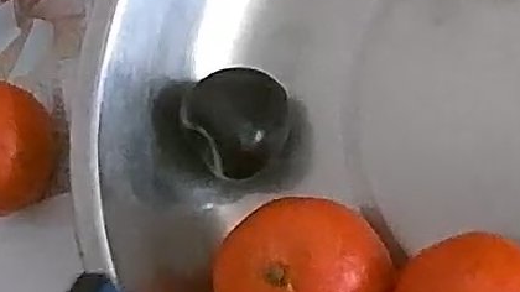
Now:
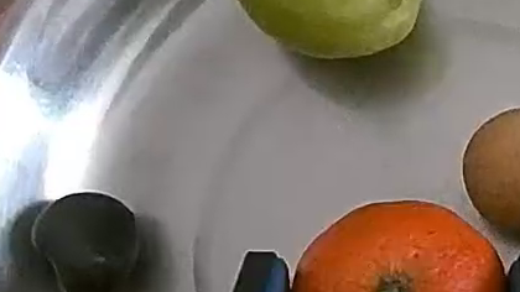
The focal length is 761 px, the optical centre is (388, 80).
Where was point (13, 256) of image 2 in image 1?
[156, 135]
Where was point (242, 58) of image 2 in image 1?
out of view
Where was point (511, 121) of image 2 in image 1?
out of view
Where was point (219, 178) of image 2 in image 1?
[368, 53]
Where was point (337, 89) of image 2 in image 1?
out of view
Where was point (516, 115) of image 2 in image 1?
out of view
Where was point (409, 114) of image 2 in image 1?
out of view
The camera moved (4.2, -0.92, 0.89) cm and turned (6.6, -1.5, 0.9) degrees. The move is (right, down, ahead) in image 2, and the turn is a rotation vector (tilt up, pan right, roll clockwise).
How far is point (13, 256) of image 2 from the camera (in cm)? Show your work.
In image 1: (156, 135)
Lens distortion: too large to triangulate
Depth by eye ≈ 17.1 cm
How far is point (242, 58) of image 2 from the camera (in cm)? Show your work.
In image 1: out of view, so can't triangulate
Depth by eye ≈ 19.6 cm
